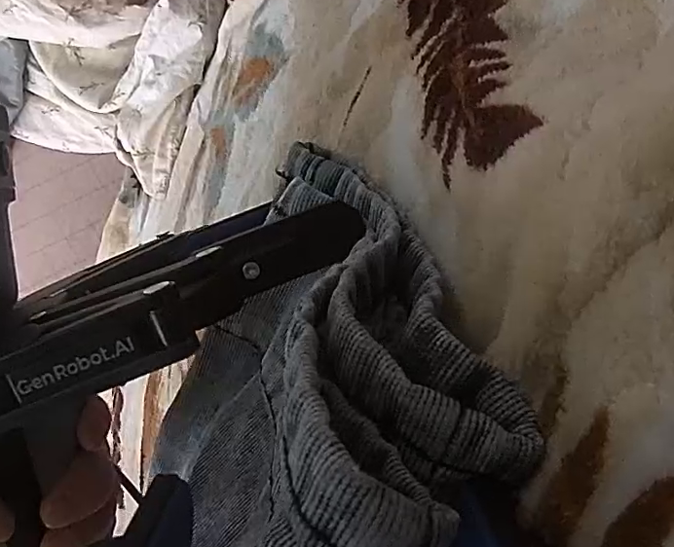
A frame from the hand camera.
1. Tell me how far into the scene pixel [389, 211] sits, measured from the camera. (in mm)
166 millimeters.
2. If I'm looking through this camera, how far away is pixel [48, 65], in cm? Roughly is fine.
53 centimeters.
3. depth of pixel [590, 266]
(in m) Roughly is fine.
0.10 meters.
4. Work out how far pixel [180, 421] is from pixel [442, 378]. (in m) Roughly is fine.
0.16 meters.
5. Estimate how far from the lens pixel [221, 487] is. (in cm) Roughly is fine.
20 centimeters.
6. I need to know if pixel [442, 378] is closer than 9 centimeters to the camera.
No.
